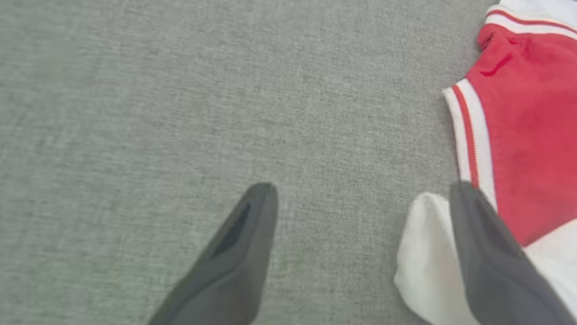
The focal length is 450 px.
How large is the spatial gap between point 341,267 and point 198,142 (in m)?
0.070

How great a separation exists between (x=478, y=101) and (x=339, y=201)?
0.269 feet

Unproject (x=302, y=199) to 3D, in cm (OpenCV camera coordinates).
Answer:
(0.5, 1.3, 16.6)

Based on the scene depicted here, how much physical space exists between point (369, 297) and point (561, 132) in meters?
0.121

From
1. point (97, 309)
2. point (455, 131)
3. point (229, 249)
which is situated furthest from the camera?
point (455, 131)

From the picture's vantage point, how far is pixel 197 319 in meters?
0.074

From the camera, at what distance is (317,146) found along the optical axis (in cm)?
18.0

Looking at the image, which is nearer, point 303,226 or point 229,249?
point 229,249

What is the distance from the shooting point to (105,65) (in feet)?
0.621

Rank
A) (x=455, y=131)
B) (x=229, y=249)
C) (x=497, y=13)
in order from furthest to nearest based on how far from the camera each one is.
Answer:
(x=497, y=13) → (x=455, y=131) → (x=229, y=249)

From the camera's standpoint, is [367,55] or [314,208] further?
[367,55]

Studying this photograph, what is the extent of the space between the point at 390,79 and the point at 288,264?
105mm

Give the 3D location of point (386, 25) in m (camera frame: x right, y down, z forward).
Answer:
(0.052, -0.073, 0.232)

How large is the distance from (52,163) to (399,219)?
0.395 feet

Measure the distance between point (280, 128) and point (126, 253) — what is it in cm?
7.1

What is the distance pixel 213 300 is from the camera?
3.05 inches

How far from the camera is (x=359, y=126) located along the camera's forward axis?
18.9 cm

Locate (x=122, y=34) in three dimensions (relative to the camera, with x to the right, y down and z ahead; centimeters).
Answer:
(-6.7, -5.3, 20.0)

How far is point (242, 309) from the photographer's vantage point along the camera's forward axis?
8.7cm

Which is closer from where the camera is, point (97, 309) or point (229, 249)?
point (229, 249)

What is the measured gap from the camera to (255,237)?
92mm

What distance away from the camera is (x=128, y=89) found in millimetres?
184

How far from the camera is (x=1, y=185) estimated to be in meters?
0.158
